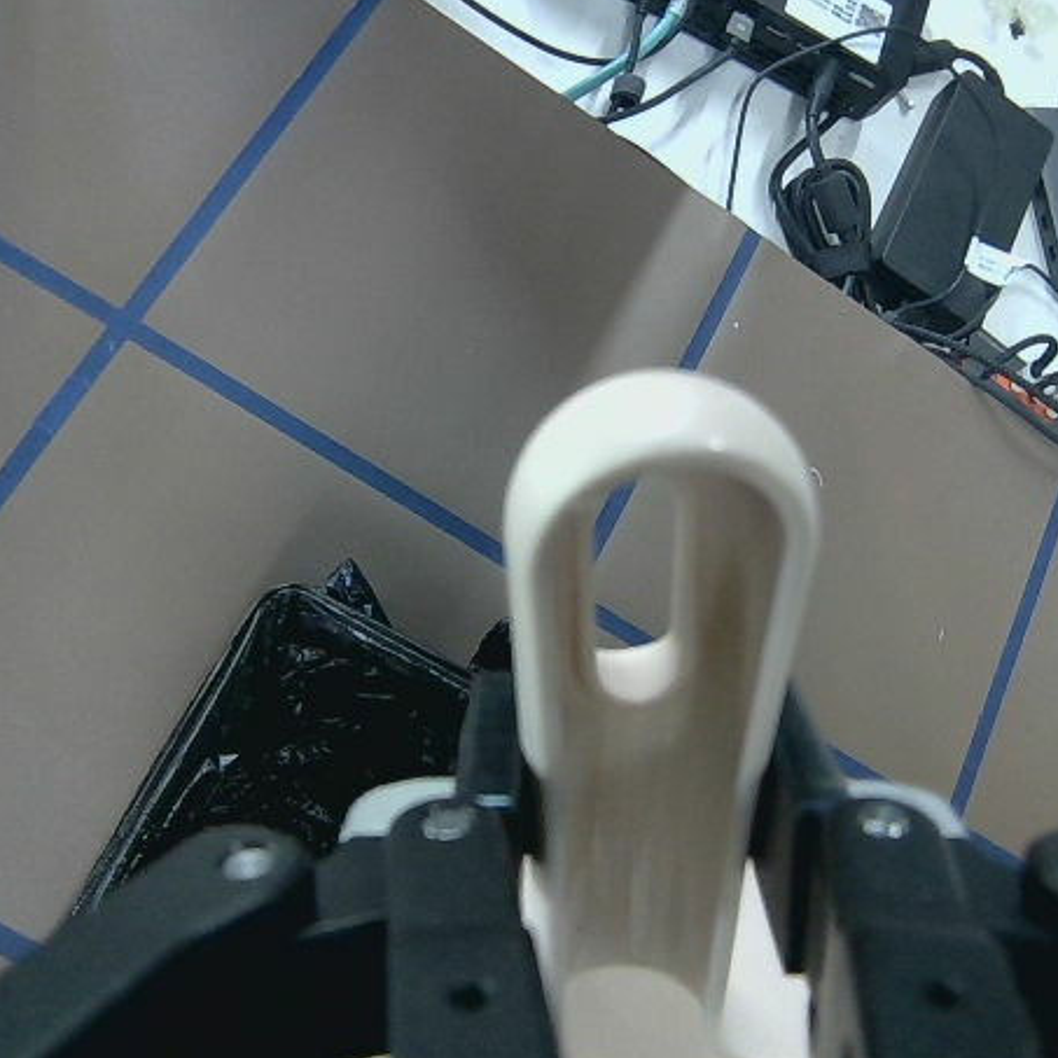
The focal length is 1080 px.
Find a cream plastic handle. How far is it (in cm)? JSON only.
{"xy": [645, 739], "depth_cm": 15.0}
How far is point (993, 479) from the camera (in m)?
0.664
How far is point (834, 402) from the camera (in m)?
0.639
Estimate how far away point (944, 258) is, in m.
0.752
